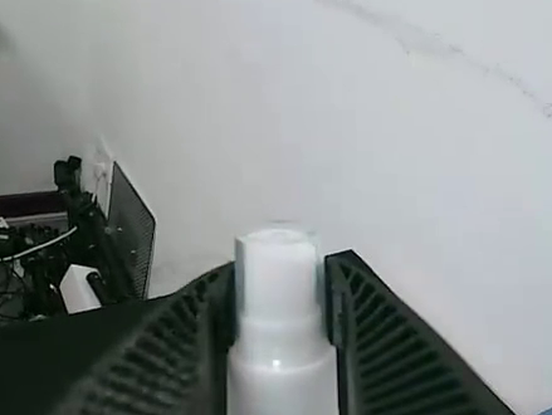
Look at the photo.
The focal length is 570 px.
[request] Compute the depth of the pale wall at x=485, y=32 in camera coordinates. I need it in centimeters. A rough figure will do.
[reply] 46
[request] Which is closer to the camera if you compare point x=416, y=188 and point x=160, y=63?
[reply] point x=416, y=188
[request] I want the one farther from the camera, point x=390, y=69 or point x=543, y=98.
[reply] point x=390, y=69
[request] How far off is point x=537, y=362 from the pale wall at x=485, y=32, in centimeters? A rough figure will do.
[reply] 27
